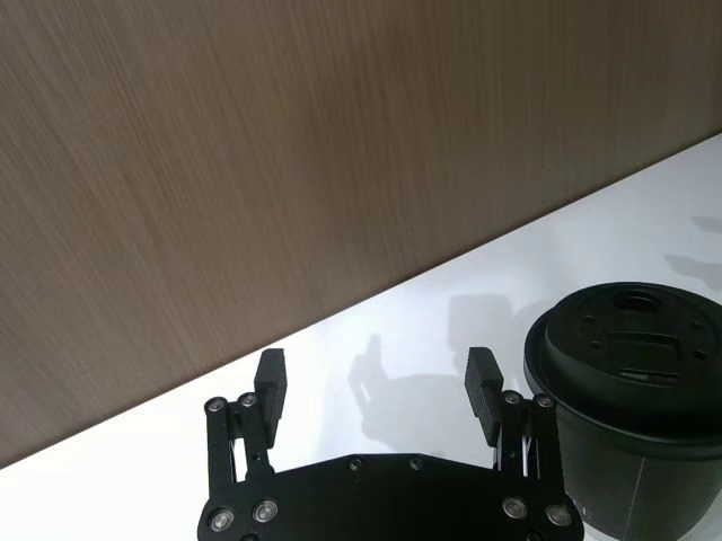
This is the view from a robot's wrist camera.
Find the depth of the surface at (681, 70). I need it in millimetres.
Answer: approximately 508 millimetres
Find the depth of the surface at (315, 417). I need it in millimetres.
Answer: approximately 315 millimetres
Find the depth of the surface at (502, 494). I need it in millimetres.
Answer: approximately 111 millimetres
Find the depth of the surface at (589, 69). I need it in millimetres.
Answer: approximately 446 millimetres
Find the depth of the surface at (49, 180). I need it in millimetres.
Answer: approximately 283 millimetres
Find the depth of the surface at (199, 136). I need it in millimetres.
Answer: approximately 314 millimetres
